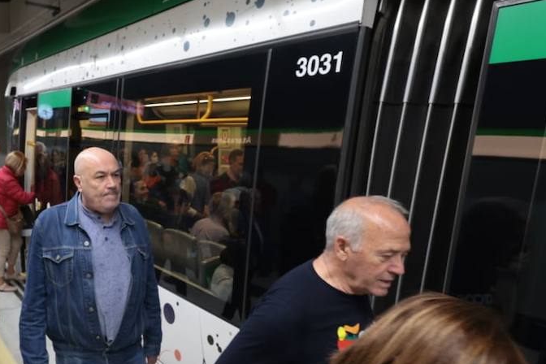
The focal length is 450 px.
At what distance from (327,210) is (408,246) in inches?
16.8

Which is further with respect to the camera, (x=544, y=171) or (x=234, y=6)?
(x=234, y=6)

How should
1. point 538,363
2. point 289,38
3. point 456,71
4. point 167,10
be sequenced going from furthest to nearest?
point 167,10 > point 289,38 > point 456,71 > point 538,363

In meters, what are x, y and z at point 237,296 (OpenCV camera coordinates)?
(-0.19, 0.56, 2.15)

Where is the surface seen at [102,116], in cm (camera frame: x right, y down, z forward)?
(-133, -51, 328)

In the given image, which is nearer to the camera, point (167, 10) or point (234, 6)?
point (234, 6)

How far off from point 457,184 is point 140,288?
51.2 inches

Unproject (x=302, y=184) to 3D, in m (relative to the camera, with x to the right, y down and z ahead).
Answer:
(0.09, 0.02, 1.93)

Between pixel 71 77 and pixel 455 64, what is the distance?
142 inches

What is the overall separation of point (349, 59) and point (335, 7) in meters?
0.25

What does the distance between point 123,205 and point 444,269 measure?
4.22ft

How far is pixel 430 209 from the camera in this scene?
5.38 feet

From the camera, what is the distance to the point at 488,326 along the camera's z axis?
885 mm

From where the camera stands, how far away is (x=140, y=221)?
2.00 metres

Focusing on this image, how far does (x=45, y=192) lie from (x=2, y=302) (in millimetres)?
1446

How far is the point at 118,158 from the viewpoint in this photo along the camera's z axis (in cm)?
300

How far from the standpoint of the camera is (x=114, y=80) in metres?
3.20

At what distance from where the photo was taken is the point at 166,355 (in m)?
2.63

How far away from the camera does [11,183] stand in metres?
4.43

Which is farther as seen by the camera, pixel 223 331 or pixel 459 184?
pixel 223 331

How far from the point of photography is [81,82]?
12.5 ft

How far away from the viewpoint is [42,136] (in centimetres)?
444

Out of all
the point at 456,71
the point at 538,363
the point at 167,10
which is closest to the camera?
the point at 538,363
